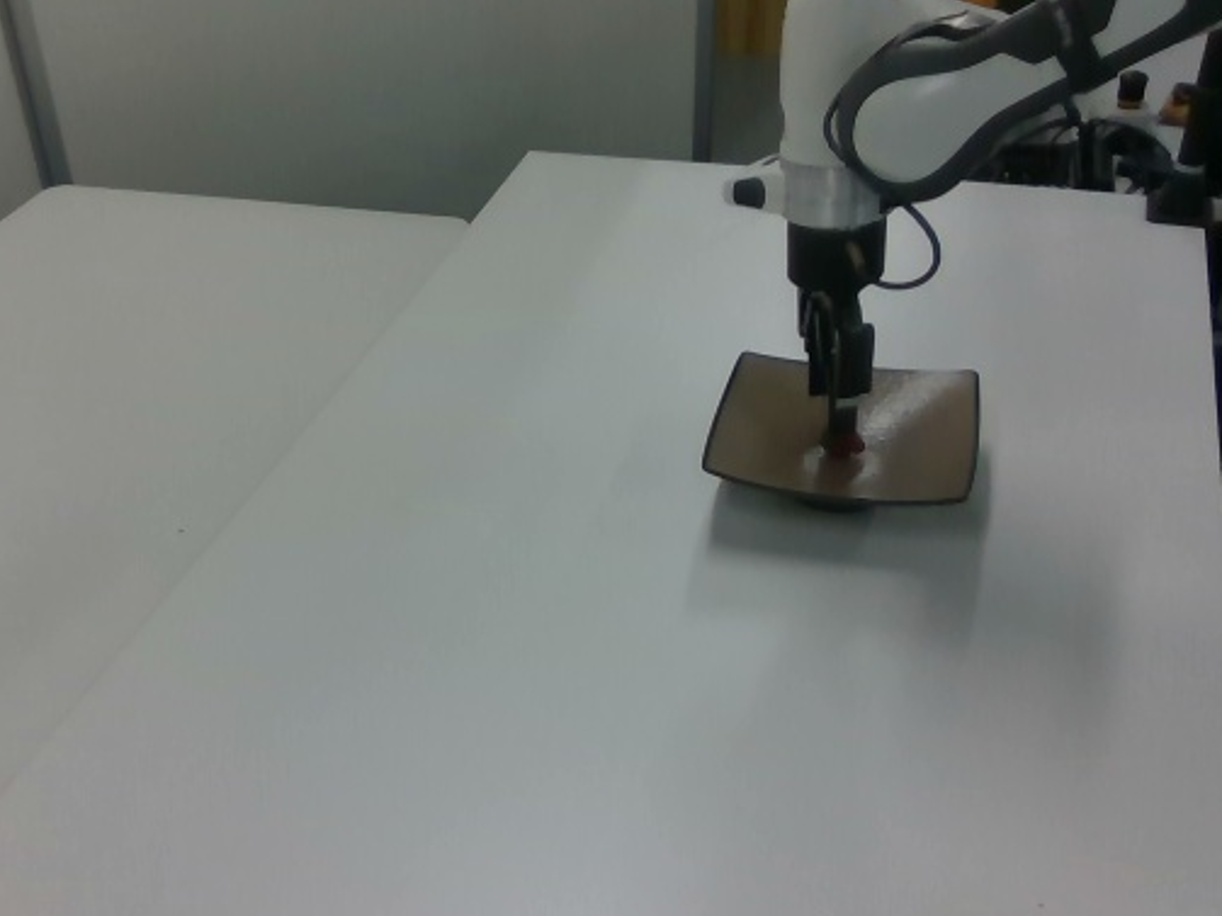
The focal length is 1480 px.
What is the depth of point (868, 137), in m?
0.981
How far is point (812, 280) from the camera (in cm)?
115.7
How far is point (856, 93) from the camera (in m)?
0.988
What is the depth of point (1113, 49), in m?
0.899
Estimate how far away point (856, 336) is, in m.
1.141
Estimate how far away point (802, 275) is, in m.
1.163
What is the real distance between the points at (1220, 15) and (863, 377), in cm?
36.5
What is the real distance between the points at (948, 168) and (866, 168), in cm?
5.4
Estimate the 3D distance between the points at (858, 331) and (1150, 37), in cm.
30.7
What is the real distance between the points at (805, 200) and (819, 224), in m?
0.021
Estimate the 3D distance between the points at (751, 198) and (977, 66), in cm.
25.1
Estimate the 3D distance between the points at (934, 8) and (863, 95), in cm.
11.3
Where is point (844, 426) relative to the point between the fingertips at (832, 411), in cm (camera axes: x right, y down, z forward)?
-0.1, 1.6, -4.1
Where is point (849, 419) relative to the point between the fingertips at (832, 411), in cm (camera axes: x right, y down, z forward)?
0.3, 1.0, -4.2
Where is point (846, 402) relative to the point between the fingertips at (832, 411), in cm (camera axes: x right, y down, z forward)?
-0.1, -0.3, -4.8
